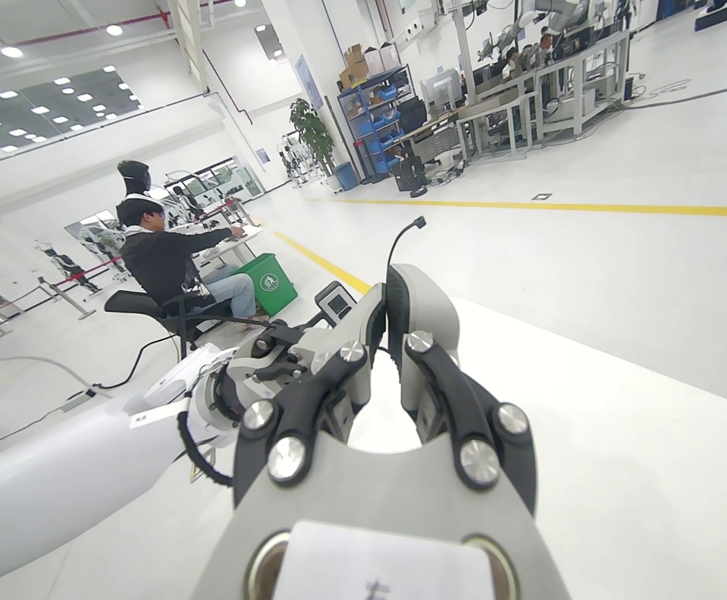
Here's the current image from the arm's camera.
Operator: Please compare the spot at 183,307 and the spot at 92,389 and say which is nearer to the camera.
A. the spot at 92,389
B. the spot at 183,307
Robot: B.
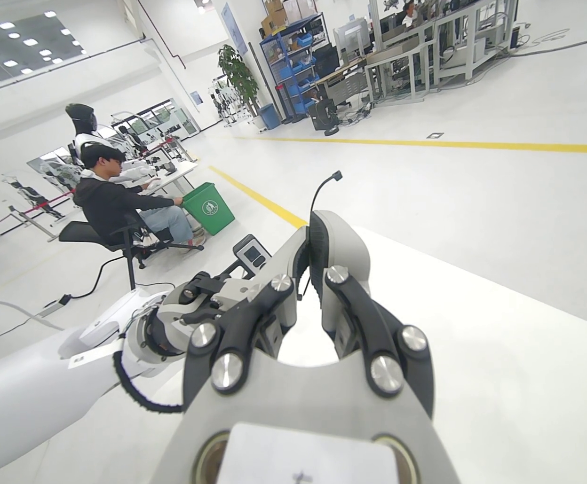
Operator: Please compare the spot at 488,207 and the spot at 271,96 and say which is nearer to the camera.
A. the spot at 271,96
B. the spot at 488,207
Robot: B.
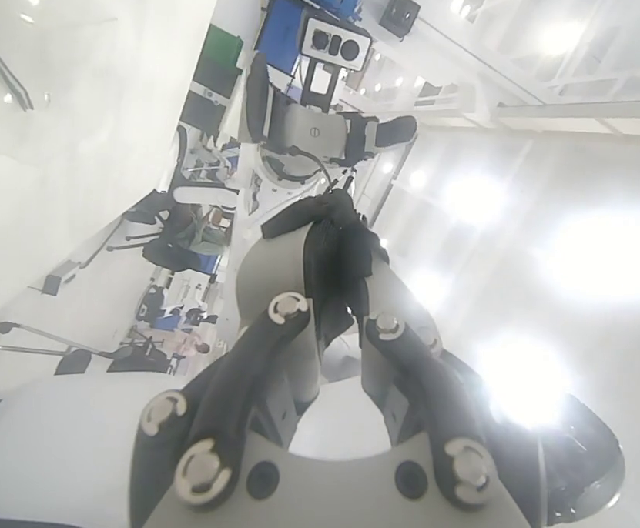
Operator: Please compare the spot at 132,9 and the spot at 309,227 and say which is nearer to the camera.
A. the spot at 132,9
B. the spot at 309,227
Robot: B.
